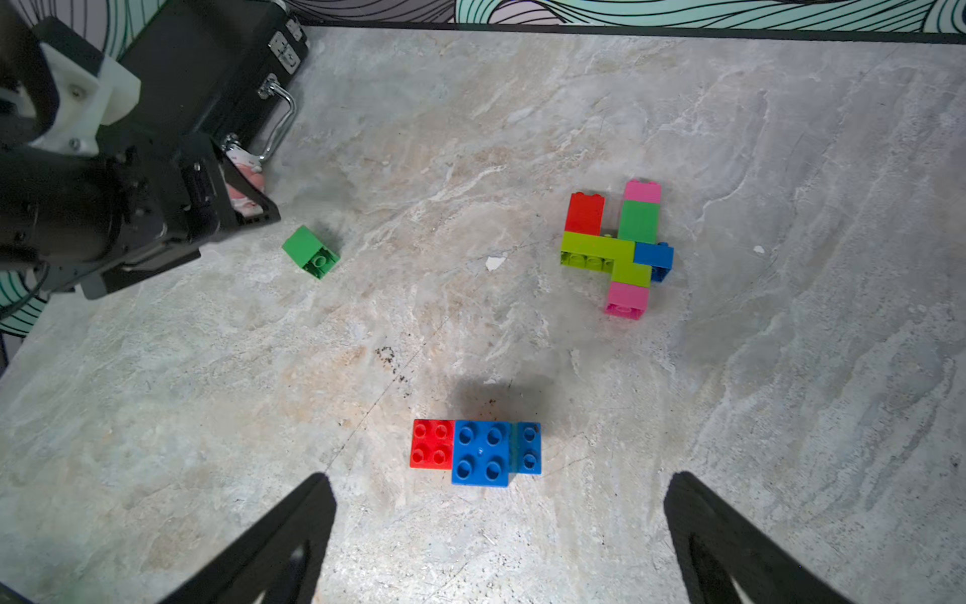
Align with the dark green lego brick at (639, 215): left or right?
Right.
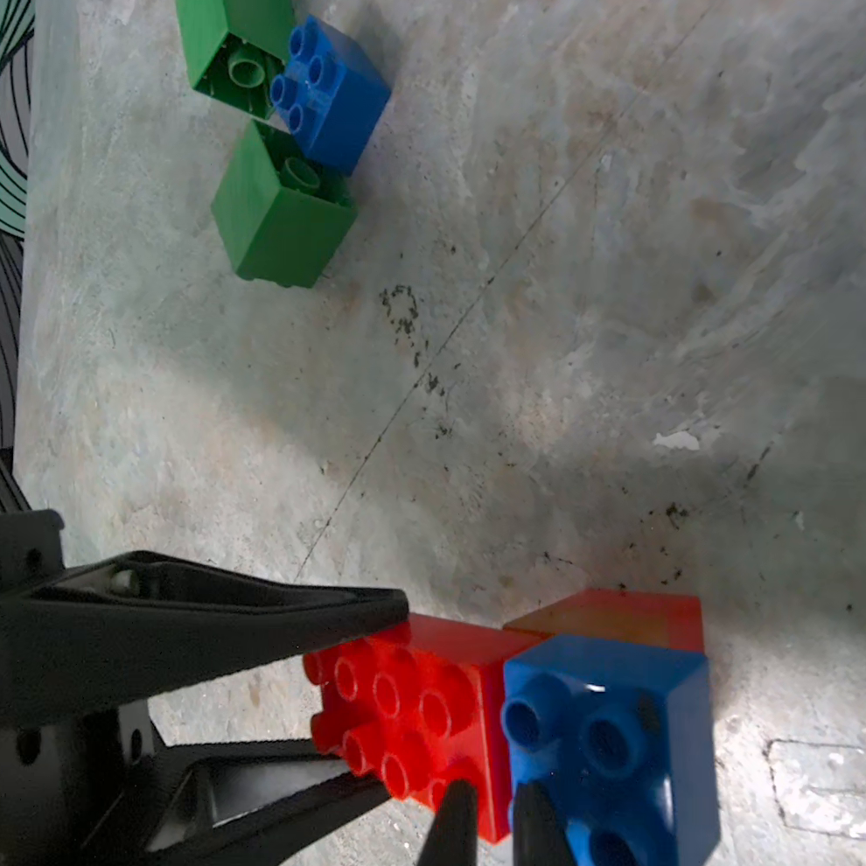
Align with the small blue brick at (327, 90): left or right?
Left.
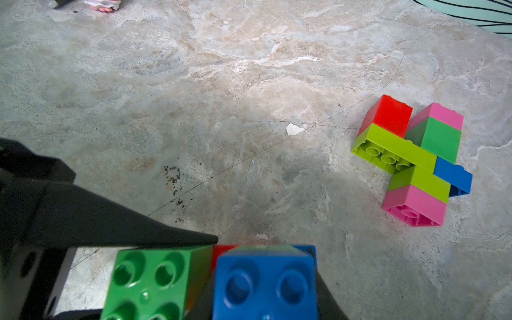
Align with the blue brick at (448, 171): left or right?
Right.
